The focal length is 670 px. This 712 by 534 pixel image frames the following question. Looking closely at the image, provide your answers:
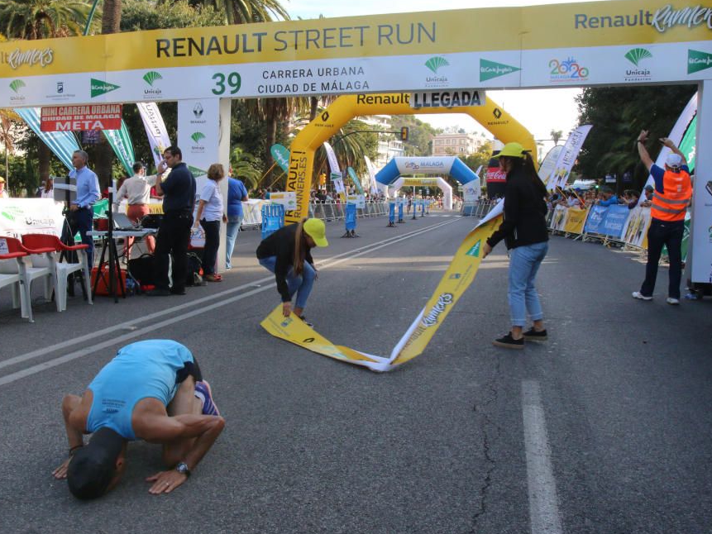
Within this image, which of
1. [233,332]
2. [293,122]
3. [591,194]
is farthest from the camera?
[293,122]

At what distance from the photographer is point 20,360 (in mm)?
5686

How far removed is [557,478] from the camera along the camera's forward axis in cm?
352

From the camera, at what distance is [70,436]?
134 inches

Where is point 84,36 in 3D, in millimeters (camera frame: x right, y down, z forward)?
(-5312, -4510, 12919)

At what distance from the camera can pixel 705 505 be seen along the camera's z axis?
10.6 ft

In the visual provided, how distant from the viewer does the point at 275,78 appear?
12.2 meters

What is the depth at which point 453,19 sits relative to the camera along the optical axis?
11448 millimetres

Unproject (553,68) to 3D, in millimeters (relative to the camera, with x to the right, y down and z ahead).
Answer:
(3228, -3251, 11008)

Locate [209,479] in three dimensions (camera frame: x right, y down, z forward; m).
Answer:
(-0.76, 1.10, 3.43)

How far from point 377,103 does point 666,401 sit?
444 inches

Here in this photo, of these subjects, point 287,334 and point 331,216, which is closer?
point 287,334

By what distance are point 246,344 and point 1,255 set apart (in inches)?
116

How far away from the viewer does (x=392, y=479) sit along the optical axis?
346 centimetres

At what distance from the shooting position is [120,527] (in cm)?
290

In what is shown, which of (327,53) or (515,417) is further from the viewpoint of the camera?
(327,53)

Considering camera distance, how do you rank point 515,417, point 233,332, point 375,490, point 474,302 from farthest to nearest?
1. point 474,302
2. point 233,332
3. point 515,417
4. point 375,490

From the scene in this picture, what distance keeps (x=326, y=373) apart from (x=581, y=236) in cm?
1986

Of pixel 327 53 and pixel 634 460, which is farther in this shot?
pixel 327 53

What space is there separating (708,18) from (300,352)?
27.3ft

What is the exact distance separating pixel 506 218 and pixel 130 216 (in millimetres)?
7925

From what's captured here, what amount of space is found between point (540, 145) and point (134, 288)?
49.6 metres

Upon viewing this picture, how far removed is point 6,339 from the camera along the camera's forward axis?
258 inches
